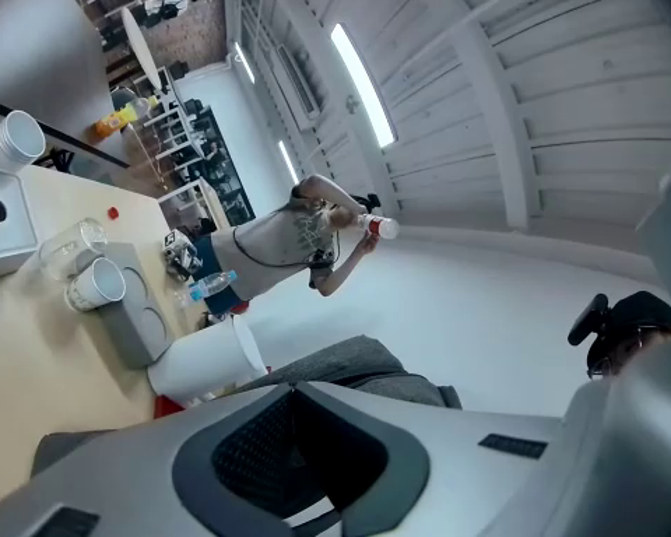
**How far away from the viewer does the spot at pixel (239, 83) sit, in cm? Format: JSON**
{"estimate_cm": 371.8}

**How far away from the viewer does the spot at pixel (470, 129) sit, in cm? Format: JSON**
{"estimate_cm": 152.3}

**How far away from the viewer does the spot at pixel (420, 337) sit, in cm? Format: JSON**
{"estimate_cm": 100.5}

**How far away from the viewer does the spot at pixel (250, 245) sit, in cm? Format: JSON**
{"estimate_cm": 95.4}

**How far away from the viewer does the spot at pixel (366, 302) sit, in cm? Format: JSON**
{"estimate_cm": 142.8}

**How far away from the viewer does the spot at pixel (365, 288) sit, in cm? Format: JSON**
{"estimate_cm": 161.9}

